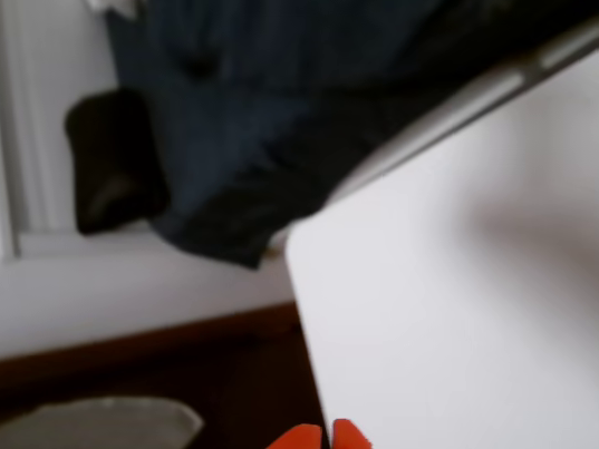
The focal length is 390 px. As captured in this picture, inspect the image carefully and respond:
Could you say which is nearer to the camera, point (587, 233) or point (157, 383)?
point (587, 233)

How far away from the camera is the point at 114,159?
767 mm

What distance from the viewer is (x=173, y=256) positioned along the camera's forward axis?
82.8 centimetres

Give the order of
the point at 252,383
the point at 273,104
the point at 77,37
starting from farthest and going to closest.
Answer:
the point at 77,37 → the point at 252,383 → the point at 273,104

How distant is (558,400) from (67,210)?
0.838m

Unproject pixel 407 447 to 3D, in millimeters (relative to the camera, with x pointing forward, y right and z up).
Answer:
(312, 89, -183)

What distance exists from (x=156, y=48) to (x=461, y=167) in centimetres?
54.9

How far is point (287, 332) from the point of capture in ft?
3.103

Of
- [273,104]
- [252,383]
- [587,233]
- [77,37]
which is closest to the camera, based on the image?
[587,233]

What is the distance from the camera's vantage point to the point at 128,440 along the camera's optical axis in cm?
55.3

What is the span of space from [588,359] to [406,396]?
0.441ft

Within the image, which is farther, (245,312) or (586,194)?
(245,312)

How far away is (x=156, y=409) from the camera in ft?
1.936

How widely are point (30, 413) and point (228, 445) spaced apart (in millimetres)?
292

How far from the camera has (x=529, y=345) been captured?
0.270m

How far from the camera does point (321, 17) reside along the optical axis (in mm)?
422

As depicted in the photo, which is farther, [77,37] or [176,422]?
[77,37]

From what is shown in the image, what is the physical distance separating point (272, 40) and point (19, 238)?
22.95 inches

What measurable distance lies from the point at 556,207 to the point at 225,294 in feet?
2.281

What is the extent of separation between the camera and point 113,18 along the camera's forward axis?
103.9 cm

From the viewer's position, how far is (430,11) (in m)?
0.370

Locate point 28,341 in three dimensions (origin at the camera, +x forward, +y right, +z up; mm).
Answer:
(631, -437, -189)

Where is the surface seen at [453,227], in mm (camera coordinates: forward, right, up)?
(315, 126, -3)
